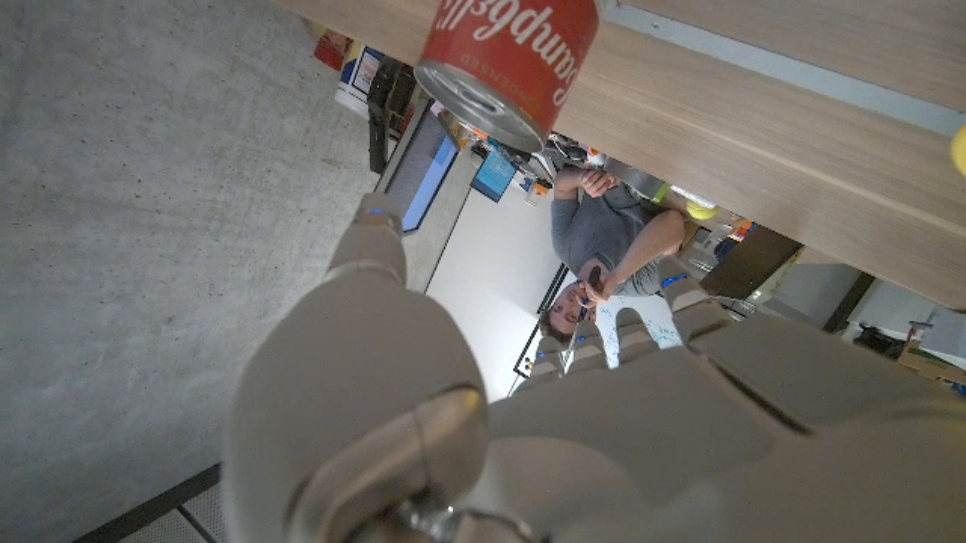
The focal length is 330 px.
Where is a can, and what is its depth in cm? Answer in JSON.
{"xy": [507, 46], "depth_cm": 12.2}
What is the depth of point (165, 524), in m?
1.19
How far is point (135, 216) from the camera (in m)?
0.81
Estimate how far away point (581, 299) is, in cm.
119.7
